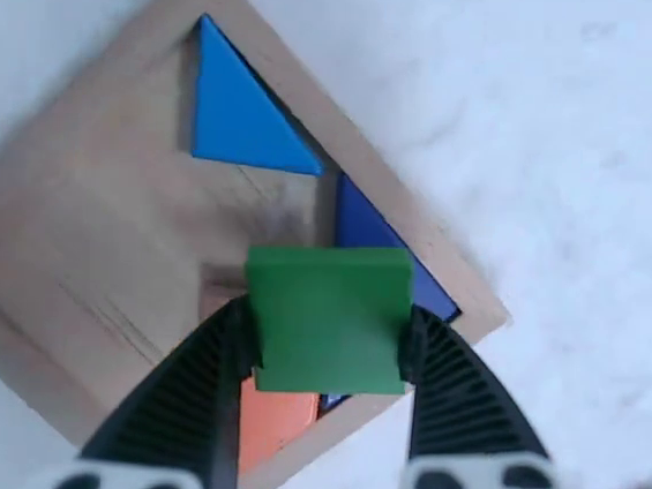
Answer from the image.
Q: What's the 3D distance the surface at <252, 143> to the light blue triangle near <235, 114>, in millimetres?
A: approximately 8 mm
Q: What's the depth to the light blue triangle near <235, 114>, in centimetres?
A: approximately 12.6 cm
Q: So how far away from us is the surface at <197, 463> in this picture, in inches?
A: approximately 3.2 in
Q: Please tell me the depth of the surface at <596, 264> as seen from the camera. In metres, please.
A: approximately 0.145 m
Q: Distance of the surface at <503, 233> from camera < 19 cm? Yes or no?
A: yes
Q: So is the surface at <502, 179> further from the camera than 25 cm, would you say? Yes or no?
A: no
